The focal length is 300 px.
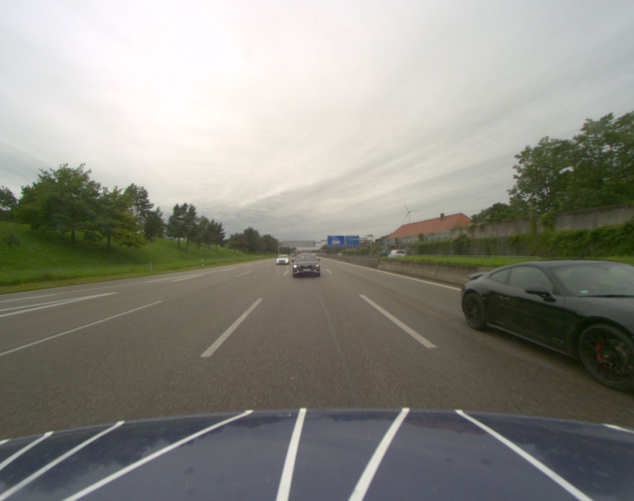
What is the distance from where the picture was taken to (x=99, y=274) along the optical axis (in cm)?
2563

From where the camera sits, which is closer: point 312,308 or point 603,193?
point 312,308

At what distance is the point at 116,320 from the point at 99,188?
125 feet

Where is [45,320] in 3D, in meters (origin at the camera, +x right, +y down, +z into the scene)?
(-7.63, 1.97, 8.11)

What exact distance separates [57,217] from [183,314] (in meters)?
36.5

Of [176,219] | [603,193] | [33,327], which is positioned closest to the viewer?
[33,327]

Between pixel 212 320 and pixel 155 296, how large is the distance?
6669 millimetres

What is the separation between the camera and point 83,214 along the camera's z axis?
34.3 meters

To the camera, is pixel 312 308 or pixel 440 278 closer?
pixel 440 278

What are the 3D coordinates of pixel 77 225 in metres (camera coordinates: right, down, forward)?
(-27.09, -2.80, 33.10)

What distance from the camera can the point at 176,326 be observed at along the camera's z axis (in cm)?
710

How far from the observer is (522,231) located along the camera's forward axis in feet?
139

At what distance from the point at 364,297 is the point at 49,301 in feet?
42.6

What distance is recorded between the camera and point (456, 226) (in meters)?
70.6

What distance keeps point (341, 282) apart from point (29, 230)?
39586mm

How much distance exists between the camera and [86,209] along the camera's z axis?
3461cm

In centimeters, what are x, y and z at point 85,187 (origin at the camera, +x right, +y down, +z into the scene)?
(-2842, -762, 3603)

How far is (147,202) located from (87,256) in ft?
46.8

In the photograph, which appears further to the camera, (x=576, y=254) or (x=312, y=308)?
(x=576, y=254)

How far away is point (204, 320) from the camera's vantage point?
7.71m

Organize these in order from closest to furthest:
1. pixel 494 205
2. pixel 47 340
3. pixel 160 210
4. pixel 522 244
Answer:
pixel 47 340
pixel 522 244
pixel 160 210
pixel 494 205

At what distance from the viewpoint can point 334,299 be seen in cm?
1039

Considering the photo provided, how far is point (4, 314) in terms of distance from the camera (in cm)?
922
